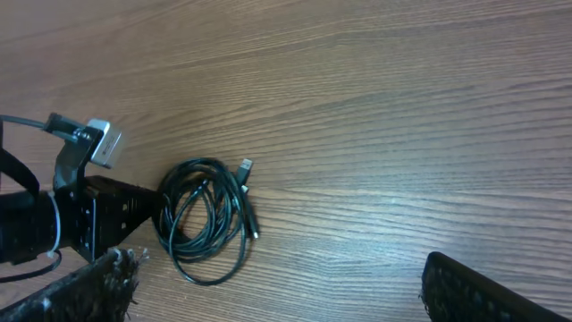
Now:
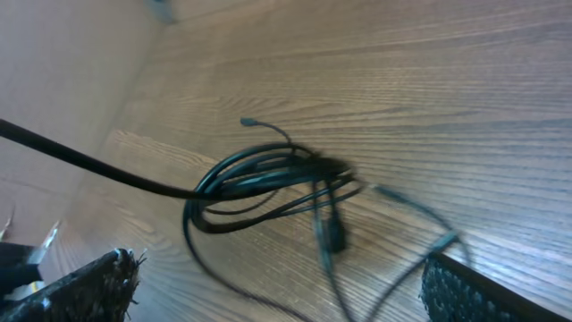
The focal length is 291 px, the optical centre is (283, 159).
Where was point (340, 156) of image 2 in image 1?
[204, 155]
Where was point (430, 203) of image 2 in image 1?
[282, 177]
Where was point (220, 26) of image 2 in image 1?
[61, 46]
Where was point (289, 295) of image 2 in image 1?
[177, 296]
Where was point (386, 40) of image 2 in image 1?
[231, 51]
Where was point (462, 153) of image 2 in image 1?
[299, 133]
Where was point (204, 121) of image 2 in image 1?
[55, 149]
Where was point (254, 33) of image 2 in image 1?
[103, 52]
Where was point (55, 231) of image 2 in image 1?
out of view
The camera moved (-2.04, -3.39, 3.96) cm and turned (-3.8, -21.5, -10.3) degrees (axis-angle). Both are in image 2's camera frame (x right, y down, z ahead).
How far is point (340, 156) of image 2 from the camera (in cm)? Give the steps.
Match in image 1: (204, 155)
Lens distortion: small
Without the rotation = (204, 155) rotated by (3.8, 21.5, 10.3) degrees = (318, 132)
Shift in y = 132 − 156 = -24 px
Pixels from centre = 132 − 159 = -27 px
Depth = (focal length × move down − pixels from centre × move ahead) / shift = (291 × (-3.39) − (-27) × 3.96) / (-24) = (-986.49 − (-106.92)) / (-24) = -879.57 / (-24) = 36.6 cm
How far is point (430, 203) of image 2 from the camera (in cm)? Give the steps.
Match in image 1: (282, 177)
Lens distortion: small
Without the rotation = (282, 177) rotated by (3.8, 21.5, 10.3) degrees = (394, 168)
Shift in x = 394 − 430 = -36 px
Pixels from centre = 394 − 283 = 111 px
Depth = (focal length × move right − pixels from centre × move ahead) / shift = (291 × (-2.04) − 111 × 3.96) / (-36) = (-593.64 − 439.56) / (-36) = -1033.2 / (-36) = 28.7 cm
